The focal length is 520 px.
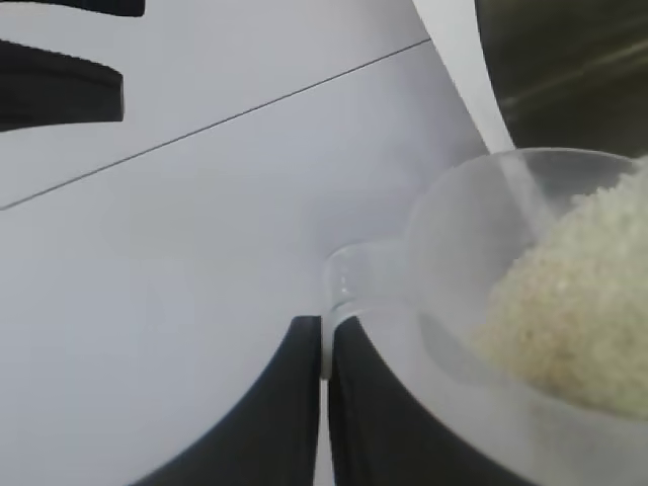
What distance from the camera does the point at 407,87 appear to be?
0.52m

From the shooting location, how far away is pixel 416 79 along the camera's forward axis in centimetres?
52.5

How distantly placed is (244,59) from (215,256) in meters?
0.20

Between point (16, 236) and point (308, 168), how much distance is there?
0.27 metres

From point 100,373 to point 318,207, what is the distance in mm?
240

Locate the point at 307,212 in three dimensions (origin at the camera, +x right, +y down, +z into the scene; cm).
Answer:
(-2.2, -1.6, 49.4)

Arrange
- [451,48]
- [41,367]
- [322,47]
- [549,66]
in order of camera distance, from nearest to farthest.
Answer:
1. [549,66]
2. [451,48]
3. [41,367]
4. [322,47]

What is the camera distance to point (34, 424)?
0.44 m

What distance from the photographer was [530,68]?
0.21m

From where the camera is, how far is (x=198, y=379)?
45.8cm

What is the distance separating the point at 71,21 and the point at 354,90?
0.28 meters

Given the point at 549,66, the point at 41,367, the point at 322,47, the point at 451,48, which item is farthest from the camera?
the point at 322,47

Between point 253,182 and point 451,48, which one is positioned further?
point 253,182

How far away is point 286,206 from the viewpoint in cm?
49.3

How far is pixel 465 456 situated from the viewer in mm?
68

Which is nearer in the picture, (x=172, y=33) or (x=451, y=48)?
(x=451, y=48)

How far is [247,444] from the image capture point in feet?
0.23

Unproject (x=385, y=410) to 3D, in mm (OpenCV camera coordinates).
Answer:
(8, 28, 80)

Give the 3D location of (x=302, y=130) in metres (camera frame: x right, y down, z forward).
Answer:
(-0.027, -0.096, 0.508)

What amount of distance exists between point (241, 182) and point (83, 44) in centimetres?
20.8

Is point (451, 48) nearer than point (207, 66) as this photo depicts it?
Yes

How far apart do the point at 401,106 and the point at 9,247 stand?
0.38 metres

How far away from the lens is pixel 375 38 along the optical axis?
1.743 ft
